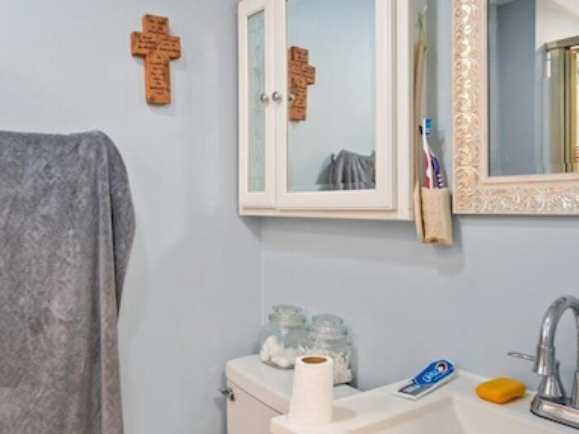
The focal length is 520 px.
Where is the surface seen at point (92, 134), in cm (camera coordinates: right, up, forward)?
(-52, 21, 132)

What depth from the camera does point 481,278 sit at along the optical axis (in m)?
1.11

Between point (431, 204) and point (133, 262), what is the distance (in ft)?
2.68

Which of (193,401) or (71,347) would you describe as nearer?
(71,347)

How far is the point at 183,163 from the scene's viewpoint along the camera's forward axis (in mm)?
1522

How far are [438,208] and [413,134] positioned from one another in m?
0.16

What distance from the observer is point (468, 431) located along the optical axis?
1.01 meters

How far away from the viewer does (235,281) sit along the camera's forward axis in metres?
1.64

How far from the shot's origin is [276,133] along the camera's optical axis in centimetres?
143

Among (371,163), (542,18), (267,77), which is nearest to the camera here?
(542,18)

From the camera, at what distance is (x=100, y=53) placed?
4.50ft

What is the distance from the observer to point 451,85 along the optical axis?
114 cm

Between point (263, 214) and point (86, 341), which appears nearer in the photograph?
point (86, 341)

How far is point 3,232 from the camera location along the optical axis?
3.93 feet

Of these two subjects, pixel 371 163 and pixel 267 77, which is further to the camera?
pixel 267 77

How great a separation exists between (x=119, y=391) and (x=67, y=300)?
0.28 metres

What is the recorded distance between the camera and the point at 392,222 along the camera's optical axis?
129cm

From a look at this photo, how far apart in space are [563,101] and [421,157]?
0.28 metres

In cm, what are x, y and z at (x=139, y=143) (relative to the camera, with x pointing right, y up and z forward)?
(-43, 21, 144)

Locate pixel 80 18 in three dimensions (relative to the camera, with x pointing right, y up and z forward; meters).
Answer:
(-0.56, 0.53, 1.34)

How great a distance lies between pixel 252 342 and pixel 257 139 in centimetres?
65

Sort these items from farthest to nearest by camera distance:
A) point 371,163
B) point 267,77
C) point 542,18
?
point 267,77
point 371,163
point 542,18

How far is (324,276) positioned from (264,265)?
0.28m
